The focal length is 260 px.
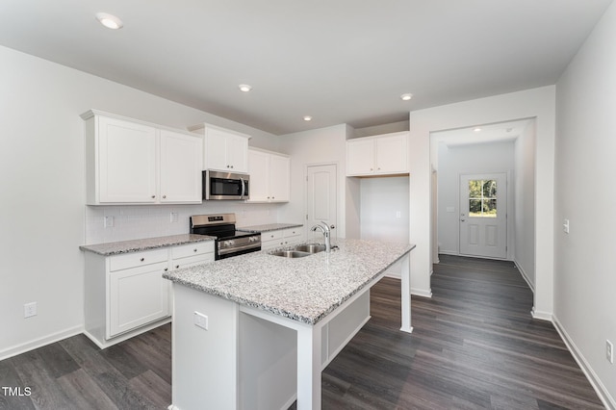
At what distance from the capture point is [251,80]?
288 centimetres

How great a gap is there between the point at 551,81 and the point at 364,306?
319 centimetres

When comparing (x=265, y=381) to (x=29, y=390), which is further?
(x=29, y=390)

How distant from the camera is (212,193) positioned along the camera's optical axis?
11.7 feet

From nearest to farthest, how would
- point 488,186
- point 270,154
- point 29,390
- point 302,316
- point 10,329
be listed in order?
point 302,316 → point 29,390 → point 10,329 → point 270,154 → point 488,186

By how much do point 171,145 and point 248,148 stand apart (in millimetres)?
1249

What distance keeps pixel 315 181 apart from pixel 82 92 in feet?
10.8

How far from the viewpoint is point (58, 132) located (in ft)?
8.43

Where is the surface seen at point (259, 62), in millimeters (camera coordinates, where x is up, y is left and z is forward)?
(1356, 461, 2510)

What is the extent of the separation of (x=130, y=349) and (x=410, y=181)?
3.81 m

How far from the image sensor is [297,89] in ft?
10.3

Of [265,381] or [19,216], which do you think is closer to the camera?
[265,381]

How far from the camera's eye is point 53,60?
2.49 metres

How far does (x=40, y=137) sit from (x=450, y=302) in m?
4.90

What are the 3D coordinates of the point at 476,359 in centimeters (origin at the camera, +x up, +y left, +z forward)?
(-132, -145, 226)

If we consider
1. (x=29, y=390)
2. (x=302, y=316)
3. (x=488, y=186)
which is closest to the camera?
(x=302, y=316)

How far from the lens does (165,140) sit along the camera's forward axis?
3.11 meters

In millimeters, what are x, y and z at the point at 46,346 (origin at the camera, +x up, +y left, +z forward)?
(-1300, 2393, 2422)

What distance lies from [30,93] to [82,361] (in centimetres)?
242

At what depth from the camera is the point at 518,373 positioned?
2074mm

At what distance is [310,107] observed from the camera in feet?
12.1

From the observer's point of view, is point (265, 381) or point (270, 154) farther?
point (270, 154)

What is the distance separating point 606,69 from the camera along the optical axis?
1.83 m
